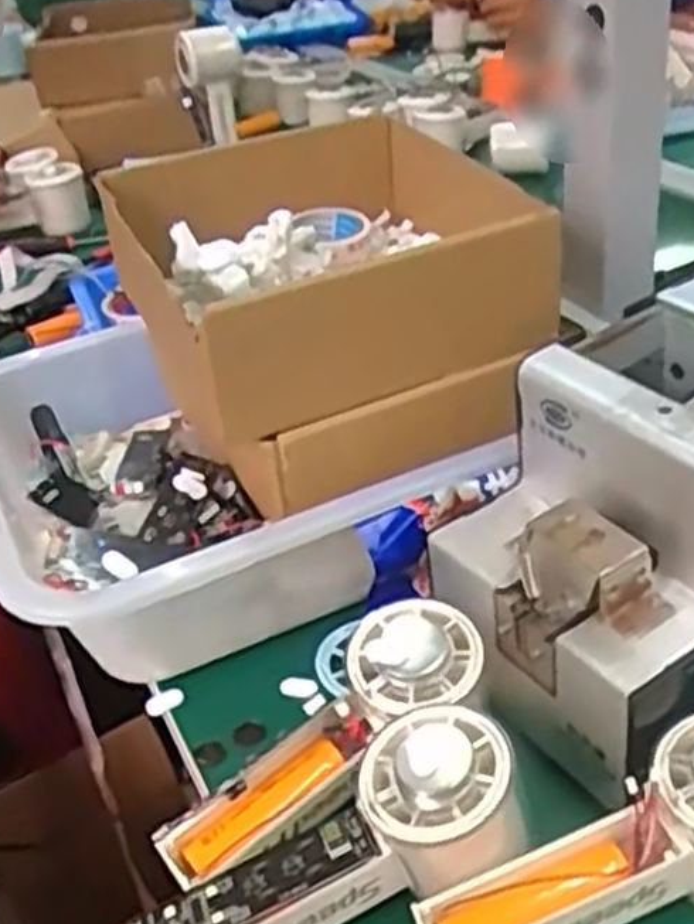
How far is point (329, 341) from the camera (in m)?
0.517
